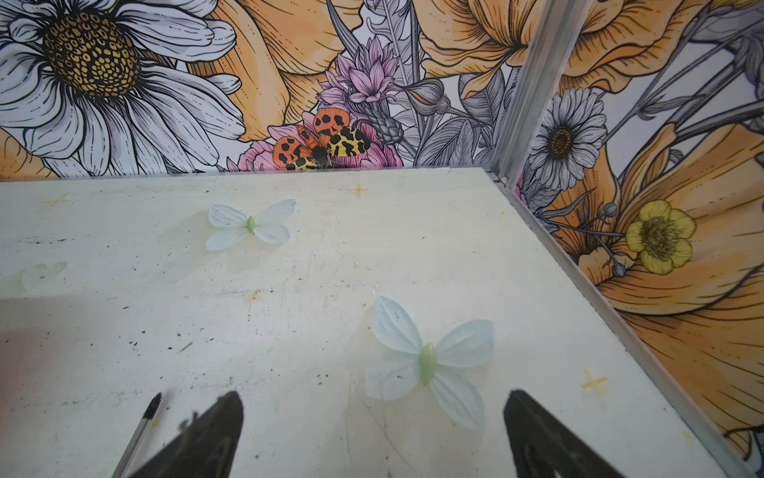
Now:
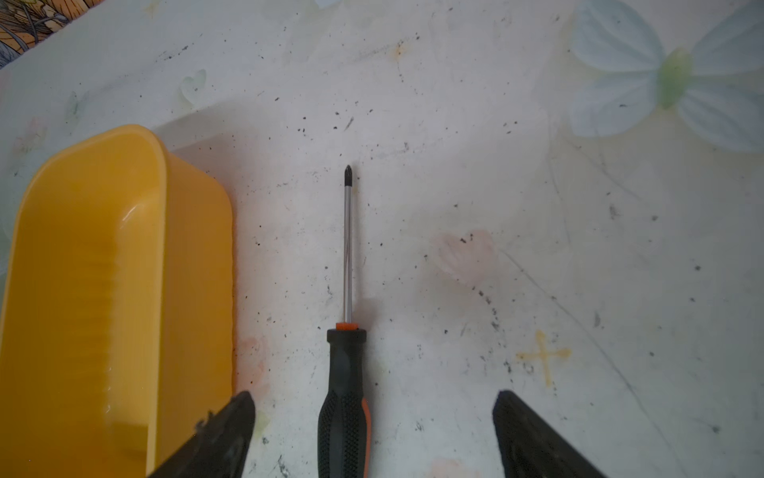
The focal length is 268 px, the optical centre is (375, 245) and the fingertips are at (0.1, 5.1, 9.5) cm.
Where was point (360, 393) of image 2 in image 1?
out of view
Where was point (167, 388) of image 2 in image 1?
out of view
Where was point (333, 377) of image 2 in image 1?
out of view
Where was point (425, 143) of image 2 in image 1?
[249, 380]
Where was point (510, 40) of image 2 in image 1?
[334, 310]
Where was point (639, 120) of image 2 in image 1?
[409, 391]
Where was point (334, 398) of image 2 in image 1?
out of view
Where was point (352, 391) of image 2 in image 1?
out of view
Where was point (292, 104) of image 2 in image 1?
[138, 316]
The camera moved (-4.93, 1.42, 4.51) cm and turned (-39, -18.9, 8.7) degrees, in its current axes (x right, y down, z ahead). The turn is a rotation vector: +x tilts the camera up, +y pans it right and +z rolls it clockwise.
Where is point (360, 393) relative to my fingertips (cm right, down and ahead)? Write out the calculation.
Same point in image 1: out of view, so can't triangulate
Depth by eye: about 15.8 cm
Right of the camera: about -0.9 cm
Down from the camera: about 8.1 cm
Offset = (right, down, depth) - fingertips = (-0.9, 8.1, 15.8) - (0.1, 5.1, 9.5) = (-1.0, 3.0, 6.3) cm
Between the fingers? no
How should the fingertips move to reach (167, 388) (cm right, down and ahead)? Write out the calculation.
Same point in image 1: out of view, so can't triangulate
Depth by eye: about 14.4 cm
Right of the camera: about -11.2 cm
Down from the camera: about 7.2 cm
Offset = (right, down, depth) - fingertips = (-11.2, 7.2, 14.4) - (0.1, 5.1, 9.5) = (-11.3, 2.1, 4.9) cm
Between the fingers? no
